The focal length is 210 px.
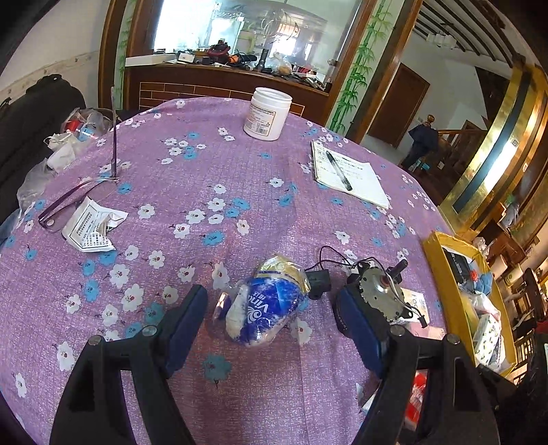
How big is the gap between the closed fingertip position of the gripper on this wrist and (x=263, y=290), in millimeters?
41

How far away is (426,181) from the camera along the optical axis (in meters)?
2.569

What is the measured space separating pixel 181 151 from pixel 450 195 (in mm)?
2461

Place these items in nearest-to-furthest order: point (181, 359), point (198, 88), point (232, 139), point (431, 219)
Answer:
point (181, 359) → point (232, 139) → point (431, 219) → point (198, 88)

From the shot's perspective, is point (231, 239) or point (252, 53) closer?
point (231, 239)

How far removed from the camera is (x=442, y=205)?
1744 millimetres

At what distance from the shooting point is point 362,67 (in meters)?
0.894

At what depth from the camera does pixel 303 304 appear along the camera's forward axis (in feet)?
0.664

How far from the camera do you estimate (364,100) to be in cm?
103.6

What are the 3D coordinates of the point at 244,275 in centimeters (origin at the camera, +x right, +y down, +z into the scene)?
(-2.9, 4.4, 20.4)

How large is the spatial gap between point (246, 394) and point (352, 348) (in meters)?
0.114

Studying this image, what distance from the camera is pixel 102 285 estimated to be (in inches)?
5.70

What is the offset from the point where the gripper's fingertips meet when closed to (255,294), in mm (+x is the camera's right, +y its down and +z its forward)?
(-15, 18, 36)

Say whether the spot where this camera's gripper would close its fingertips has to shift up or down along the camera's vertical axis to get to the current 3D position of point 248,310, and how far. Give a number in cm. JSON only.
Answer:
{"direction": "down", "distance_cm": 2.9}

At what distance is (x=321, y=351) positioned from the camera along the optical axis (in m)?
0.170

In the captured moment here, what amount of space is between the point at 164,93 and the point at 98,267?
1160 mm

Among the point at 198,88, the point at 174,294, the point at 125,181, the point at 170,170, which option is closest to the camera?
the point at 174,294

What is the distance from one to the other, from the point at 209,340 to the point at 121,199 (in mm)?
204

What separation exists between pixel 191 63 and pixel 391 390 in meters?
1.278

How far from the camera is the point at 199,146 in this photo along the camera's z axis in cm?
34.9

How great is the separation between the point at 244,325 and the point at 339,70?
1209mm

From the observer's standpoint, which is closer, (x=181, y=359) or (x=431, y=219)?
(x=181, y=359)

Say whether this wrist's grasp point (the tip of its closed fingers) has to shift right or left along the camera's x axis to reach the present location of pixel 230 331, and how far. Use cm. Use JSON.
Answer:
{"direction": "left", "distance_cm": 3.3}

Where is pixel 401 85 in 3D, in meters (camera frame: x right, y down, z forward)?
(2.860, -3.254, 3.182)

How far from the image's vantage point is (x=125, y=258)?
173 millimetres

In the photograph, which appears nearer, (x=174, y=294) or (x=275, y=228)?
(x=174, y=294)

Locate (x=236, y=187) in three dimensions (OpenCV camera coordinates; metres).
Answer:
(-0.053, -0.063, 0.296)
